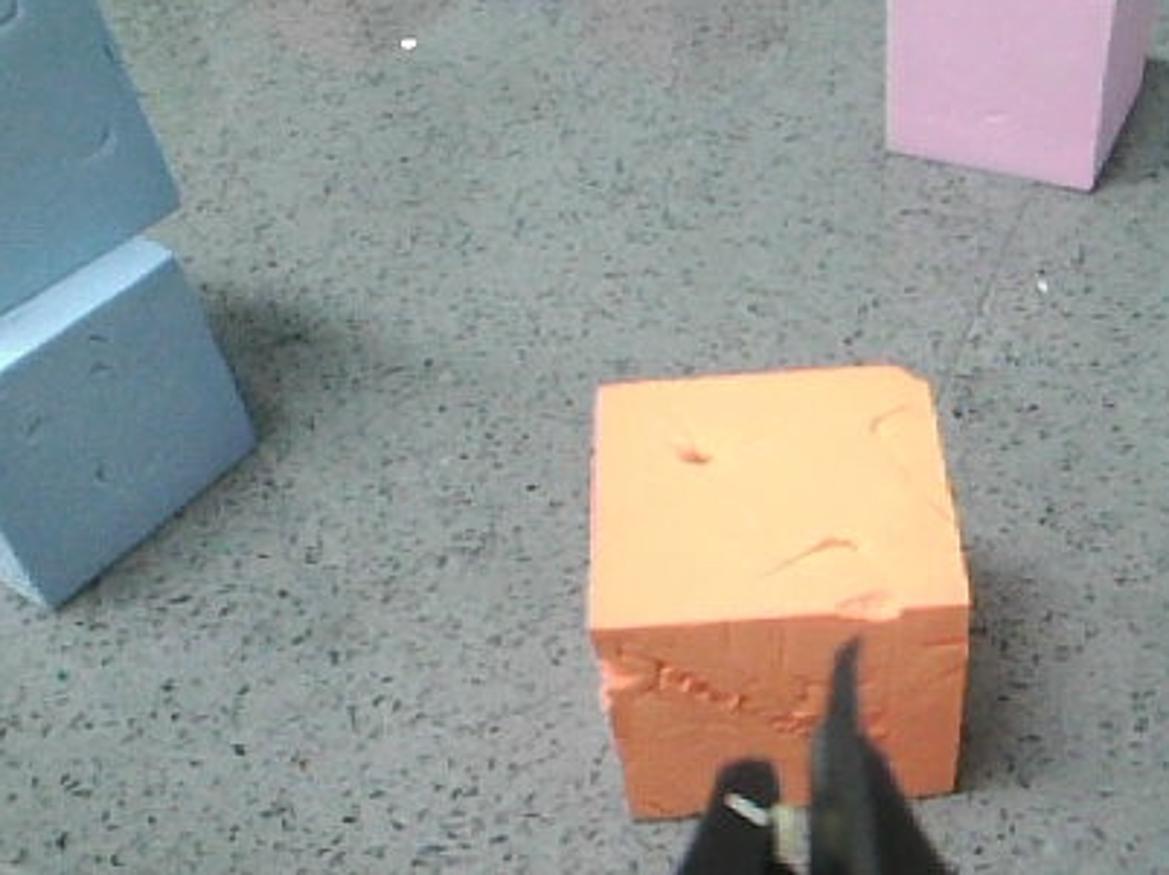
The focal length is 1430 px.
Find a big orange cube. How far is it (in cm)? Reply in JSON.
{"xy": [772, 507], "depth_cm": 24.8}
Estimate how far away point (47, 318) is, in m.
0.291
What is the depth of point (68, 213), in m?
0.292
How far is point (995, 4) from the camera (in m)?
0.378
